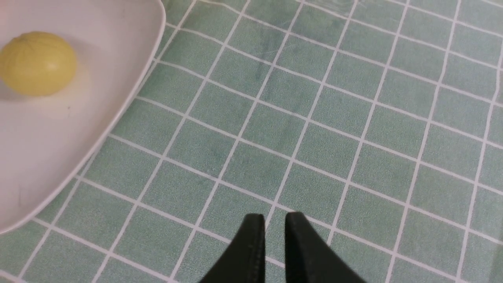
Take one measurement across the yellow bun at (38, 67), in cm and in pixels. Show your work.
Physical span ≈ 5.1 cm
Edges: (38, 31), (38, 96)
Apparent span = 96 - 31 = 65 px
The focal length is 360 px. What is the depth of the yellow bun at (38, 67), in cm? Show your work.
Depth = focal length × physical span / apparent span = 360 × 5.1 / 65 = 28.2 cm
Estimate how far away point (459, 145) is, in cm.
30.5
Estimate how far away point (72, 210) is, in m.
0.27
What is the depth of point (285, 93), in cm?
31.9
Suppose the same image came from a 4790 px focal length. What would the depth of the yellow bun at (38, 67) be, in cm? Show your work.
Depth = focal length × physical span / apparent span = 4790 × 5.1 / 65 = 375.8 cm
